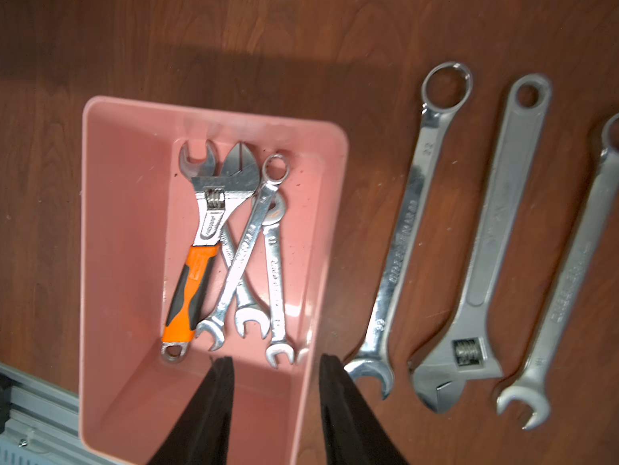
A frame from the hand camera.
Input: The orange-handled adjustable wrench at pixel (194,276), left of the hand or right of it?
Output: It's left for the orange-handled adjustable wrench at pixel (194,276).
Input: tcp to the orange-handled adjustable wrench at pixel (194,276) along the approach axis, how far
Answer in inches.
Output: 5.1 inches in the pointing direction.
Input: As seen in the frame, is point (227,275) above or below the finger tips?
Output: Point (227,275) appears above the finger tips in the frame.
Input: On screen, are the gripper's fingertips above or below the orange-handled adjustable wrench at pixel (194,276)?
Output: The gripper's fingertips appear below the orange-handled adjustable wrench at pixel (194,276) in the camera image.
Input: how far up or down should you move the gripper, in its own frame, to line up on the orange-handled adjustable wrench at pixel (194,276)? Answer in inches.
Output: For the arm to point straight at the orange-handled adjustable wrench at pixel (194,276), its up/down shift in the gripper's frame is 2.3 inches down.
